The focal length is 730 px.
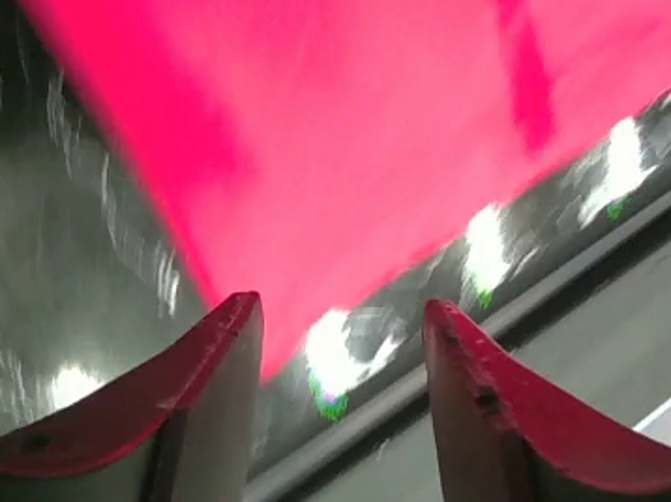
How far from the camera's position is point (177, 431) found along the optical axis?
8.0 cm

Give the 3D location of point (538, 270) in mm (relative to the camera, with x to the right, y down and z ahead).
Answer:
(79, 7, 283)

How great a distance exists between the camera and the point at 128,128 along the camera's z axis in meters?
0.17

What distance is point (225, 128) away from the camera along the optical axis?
0.588 feet

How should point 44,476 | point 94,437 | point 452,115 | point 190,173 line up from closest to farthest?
point 44,476, point 94,437, point 190,173, point 452,115

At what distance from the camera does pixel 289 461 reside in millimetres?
267

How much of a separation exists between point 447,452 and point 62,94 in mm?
111

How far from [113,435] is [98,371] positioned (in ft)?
0.44

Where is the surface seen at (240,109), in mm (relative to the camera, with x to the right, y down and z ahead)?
(-23, -35, 178)

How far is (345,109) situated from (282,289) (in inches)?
2.24

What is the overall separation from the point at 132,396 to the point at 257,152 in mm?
105

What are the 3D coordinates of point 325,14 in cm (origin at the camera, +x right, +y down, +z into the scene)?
(-0.2, -5.8, 17.5)

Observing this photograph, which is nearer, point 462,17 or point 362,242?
point 462,17

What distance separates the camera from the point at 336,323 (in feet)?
0.79

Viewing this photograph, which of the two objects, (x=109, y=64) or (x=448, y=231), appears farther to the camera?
(x=448, y=231)

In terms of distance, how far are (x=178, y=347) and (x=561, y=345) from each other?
9.41 inches

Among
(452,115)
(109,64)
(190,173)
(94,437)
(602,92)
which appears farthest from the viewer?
(602,92)

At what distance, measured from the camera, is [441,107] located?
0.21m

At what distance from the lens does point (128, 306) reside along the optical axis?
7.77 inches

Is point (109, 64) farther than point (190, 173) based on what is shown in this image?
No

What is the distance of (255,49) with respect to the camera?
0.565ft

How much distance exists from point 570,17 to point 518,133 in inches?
1.50

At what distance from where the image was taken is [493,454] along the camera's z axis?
3.02 inches
